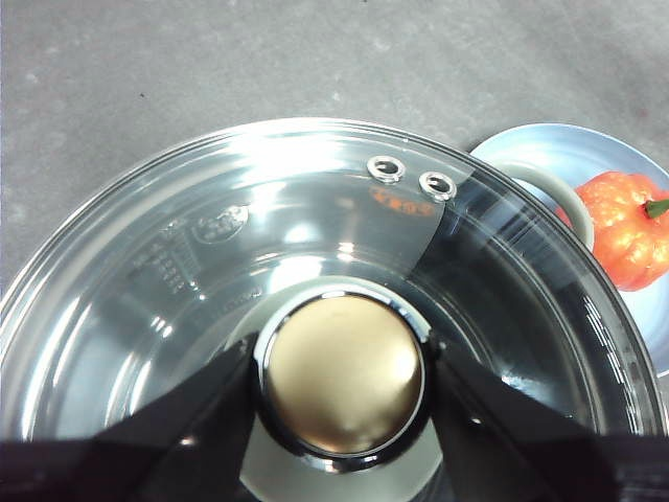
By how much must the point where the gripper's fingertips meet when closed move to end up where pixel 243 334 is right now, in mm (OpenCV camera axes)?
(-30, -2, 11)

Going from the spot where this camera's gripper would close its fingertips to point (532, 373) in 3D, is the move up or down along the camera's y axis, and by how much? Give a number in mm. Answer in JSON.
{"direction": "down", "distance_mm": 27}

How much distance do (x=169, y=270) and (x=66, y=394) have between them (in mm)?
62

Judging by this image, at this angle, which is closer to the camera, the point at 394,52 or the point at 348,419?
the point at 348,419

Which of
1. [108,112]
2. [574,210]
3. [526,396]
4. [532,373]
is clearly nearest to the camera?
[526,396]

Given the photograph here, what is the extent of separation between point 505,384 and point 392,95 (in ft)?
1.177

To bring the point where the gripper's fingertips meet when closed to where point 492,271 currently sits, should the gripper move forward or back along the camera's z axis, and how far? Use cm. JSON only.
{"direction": "forward", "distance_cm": 8.2}

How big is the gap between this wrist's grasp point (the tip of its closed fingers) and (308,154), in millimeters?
108

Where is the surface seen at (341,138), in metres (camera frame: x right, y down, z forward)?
(0.000, -0.051, 0.214)

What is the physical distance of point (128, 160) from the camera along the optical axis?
36.0 centimetres

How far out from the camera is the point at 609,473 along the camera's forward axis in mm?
52

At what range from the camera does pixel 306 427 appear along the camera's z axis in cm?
10.4

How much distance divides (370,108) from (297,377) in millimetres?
338

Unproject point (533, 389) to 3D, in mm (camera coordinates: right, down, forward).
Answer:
(84, 61, 209)

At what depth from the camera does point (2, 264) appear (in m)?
0.318

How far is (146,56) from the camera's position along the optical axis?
1.333 feet

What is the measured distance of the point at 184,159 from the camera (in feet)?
0.659

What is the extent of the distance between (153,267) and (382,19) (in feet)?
1.186

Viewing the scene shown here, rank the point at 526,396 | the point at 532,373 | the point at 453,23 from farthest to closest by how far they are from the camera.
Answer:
the point at 453,23
the point at 532,373
the point at 526,396

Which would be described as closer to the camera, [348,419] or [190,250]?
[348,419]

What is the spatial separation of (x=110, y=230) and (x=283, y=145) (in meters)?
0.080

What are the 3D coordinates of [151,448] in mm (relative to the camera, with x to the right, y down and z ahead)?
(-28, 29, 70)

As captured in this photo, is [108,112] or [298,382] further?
[108,112]

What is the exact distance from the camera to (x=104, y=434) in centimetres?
7.9

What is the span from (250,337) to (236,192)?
100 millimetres

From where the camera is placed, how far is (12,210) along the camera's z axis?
334 mm

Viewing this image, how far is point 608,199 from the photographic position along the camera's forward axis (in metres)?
0.315
